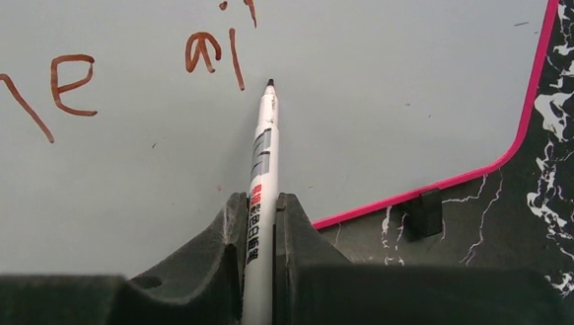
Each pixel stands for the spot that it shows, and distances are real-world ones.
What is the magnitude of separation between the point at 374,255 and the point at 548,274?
0.384ft

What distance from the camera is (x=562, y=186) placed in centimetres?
30.3

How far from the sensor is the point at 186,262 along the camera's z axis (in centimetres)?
8.5

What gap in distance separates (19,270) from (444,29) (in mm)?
245

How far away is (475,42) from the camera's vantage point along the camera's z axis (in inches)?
8.53

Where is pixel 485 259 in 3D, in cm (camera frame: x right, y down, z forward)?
(13.1, 6.4, 28.2)

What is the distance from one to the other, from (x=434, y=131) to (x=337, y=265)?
0.222 metres

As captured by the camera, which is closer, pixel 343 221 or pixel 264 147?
pixel 264 147

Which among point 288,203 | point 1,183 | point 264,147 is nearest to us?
point 288,203

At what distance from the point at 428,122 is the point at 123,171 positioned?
162mm

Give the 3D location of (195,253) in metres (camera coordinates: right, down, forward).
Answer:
(-0.019, 0.019, 0.091)

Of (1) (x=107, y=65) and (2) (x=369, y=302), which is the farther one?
(1) (x=107, y=65)

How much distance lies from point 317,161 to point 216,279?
157 millimetres

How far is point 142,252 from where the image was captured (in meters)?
0.231

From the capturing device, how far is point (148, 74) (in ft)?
0.588

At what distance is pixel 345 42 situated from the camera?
0.644ft

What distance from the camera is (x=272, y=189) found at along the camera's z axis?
0.147 metres

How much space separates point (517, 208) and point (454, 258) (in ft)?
0.197

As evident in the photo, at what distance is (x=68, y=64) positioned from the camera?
0.550 feet

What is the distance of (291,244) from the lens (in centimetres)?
9.5

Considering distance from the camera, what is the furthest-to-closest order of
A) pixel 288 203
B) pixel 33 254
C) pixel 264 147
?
pixel 33 254 → pixel 264 147 → pixel 288 203

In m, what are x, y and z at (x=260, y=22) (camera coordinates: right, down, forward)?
(-0.011, -0.059, 0.180)

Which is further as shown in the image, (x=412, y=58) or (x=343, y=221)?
(x=343, y=221)
